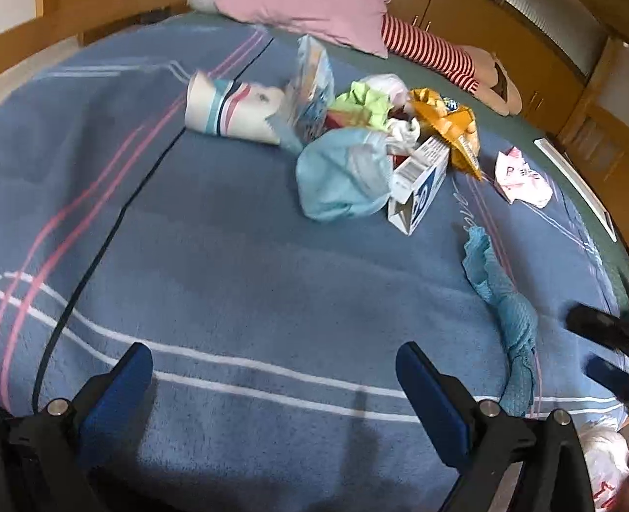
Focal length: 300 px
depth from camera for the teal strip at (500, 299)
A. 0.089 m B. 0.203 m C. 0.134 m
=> B
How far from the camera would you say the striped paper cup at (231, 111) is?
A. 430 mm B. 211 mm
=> B
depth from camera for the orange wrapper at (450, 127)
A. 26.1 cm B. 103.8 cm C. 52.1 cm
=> A
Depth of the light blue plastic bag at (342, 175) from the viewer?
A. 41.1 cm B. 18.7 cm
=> B
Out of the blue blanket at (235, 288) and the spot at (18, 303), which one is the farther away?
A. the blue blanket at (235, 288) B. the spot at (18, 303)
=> A
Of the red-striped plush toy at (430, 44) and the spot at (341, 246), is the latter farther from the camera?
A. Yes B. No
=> B
